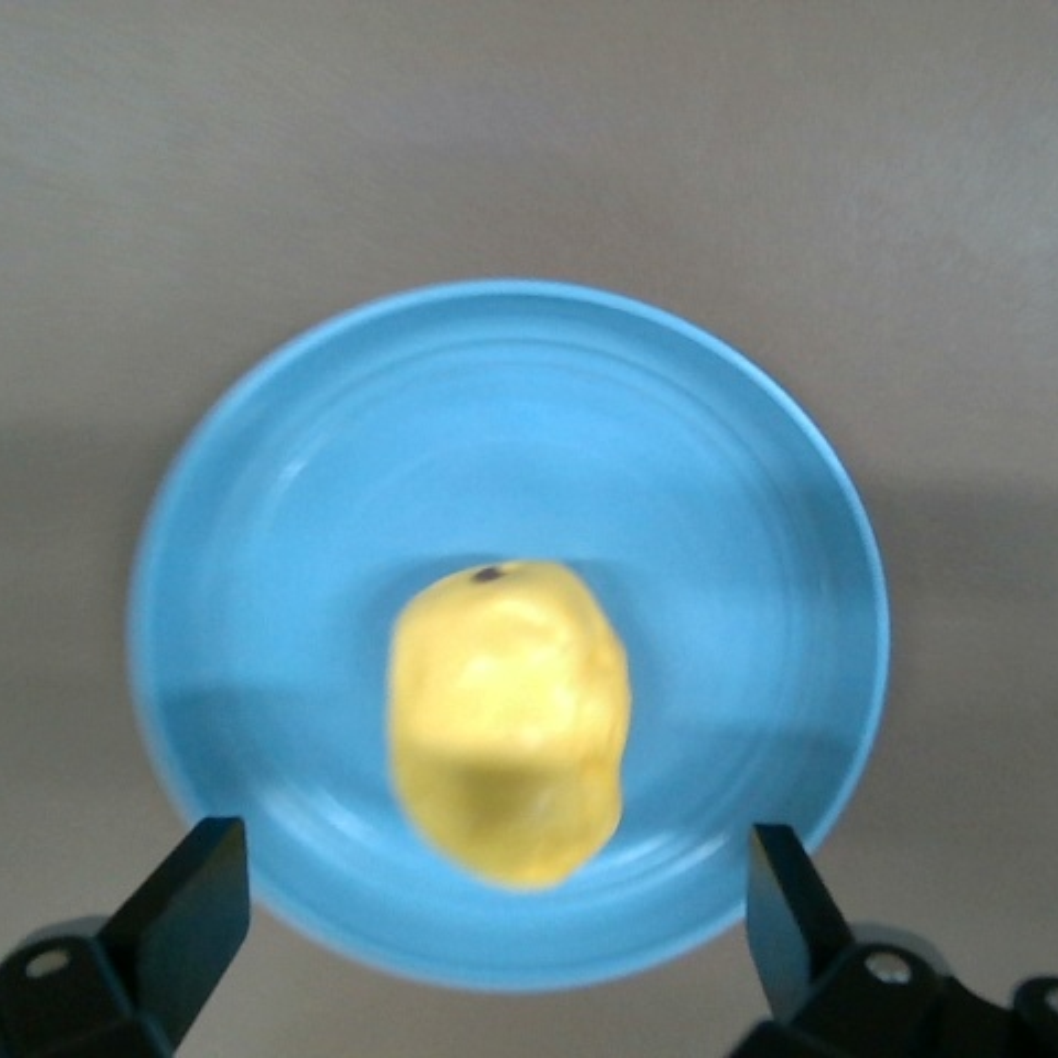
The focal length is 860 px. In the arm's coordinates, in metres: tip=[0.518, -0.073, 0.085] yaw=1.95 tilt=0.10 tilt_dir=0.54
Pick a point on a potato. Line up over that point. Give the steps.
Potato: at (510, 721)
Spot straight below the gripper: (510, 752)
Offset right in the image ≈ 0.000 m
Offset up in the image ≈ 0.008 m
Image right, in the arm's axes = (cos(yaw), sin(yaw)) = (cos(1.95), sin(1.95)) = (-0.370, 0.929)
Image up, in the arm's axes = (-sin(yaw), cos(yaw)) = (-0.929, -0.370)
Move = offset right · image right + offset up · image up = 0.000 · (-0.370, 0.929) + 0.008 · (-0.929, -0.370) = (-0.007, -0.003) m
New position = tip + move = (0.518, -0.073) + (-0.007, -0.003) = (0.511, -0.076) m
Distance to move = √((-0.007)² + (-0.003)²) = 0.008 m
Lined up to begin with (within 0.02 m)? 0.008 < 0.02, so yes
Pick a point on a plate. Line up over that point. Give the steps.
Plate: at (732, 508)
Spot straight below the gripper: (510, 752)
Offset right in the image ≈ 0.060 m
Offset up in the image ≈ 0.049 m
Image right, in the arm's axes = (cos(yaw), sin(yaw)) = (cos(1.95), sin(1.95)) = (-0.370, 0.929)
Image up, in the arm's axes = (-sin(yaw), cos(yaw)) = (-0.929, -0.370)
Move = offset right · image right + offset up · image up = 0.060 · (-0.370, 0.929) + 0.049 · (-0.929, -0.370) = (-0.068, 0.038) m
New position = tip + move = (0.518, -0.073) + (-0.068, 0.038) = (0.450, -0.035) m
Distance to move = √((-0.068)² + 0.038²) = 0.078 m
Lined up to begin with (within 0.02 m)? 0.078 ≥ 0.02, so no
